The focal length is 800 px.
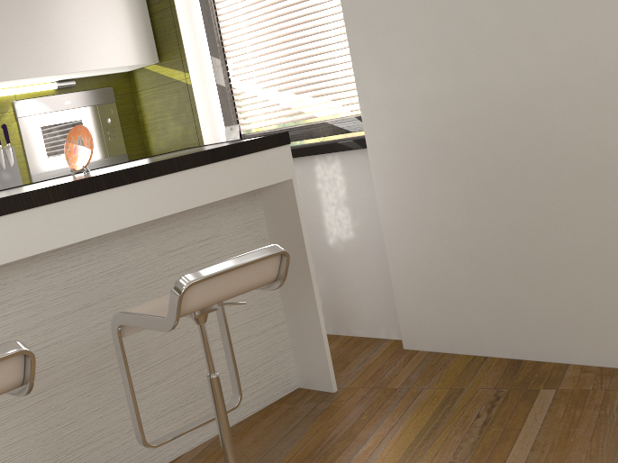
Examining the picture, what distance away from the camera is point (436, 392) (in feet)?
10.7

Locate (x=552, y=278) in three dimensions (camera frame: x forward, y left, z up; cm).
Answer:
(325, -97, -19)

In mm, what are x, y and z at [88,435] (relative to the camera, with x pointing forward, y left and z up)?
(2791, 774, -717)

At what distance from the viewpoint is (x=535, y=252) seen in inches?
129

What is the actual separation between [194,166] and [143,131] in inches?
84.4

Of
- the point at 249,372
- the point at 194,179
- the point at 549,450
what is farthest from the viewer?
the point at 249,372

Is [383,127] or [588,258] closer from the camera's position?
[588,258]

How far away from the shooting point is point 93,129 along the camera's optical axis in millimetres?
4669

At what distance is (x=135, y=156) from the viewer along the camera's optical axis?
4.90 meters

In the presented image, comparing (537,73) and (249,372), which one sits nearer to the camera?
(537,73)

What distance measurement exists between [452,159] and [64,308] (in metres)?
1.70

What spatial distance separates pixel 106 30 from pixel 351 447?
273cm

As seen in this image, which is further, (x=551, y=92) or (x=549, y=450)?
(x=551, y=92)

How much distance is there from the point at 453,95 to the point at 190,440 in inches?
69.1

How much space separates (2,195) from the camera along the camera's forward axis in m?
2.65

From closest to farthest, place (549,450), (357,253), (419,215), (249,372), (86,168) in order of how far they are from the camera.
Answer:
(549,450) → (86,168) → (249,372) → (419,215) → (357,253)

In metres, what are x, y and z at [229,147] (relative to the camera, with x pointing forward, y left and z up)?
(3.04, 0.31, 0.32)

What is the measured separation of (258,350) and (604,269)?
1.42m

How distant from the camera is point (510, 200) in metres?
3.28

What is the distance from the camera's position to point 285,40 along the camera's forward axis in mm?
4263

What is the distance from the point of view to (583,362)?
3256 mm

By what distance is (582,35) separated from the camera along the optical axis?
293cm

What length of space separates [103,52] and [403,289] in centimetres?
211
